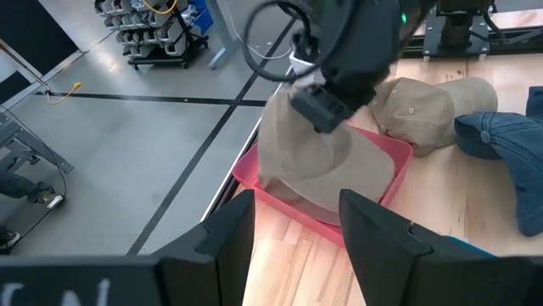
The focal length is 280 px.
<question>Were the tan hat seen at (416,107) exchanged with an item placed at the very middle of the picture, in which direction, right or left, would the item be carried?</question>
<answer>right</answer>
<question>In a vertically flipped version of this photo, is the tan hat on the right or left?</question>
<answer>right</answer>
